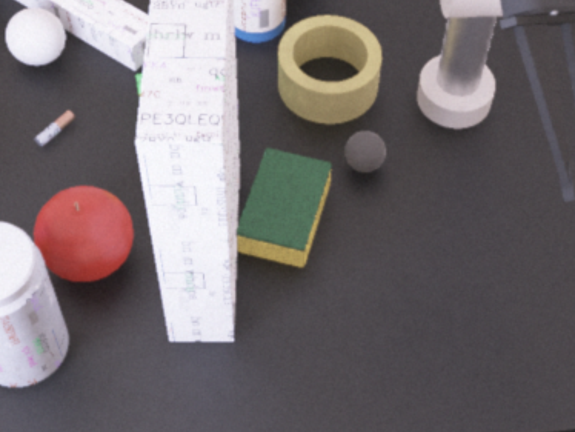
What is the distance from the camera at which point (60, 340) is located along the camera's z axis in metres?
0.892

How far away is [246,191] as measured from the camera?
101.5 centimetres

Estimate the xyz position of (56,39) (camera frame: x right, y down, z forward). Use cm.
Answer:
(-23.1, -17.7, 106.4)

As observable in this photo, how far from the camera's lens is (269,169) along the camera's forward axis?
0.987m

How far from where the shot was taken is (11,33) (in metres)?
1.058

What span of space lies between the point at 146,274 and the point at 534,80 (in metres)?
0.437

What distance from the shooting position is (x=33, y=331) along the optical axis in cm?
83.7

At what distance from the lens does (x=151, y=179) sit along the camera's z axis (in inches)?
28.38

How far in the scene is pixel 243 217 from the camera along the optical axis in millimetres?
957

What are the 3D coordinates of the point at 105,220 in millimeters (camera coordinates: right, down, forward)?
(-155, 4, 910)

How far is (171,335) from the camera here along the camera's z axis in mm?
919

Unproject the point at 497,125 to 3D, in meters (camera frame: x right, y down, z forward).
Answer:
(0.215, -0.093, 1.064)

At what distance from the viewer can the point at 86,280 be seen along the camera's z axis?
3.053 ft
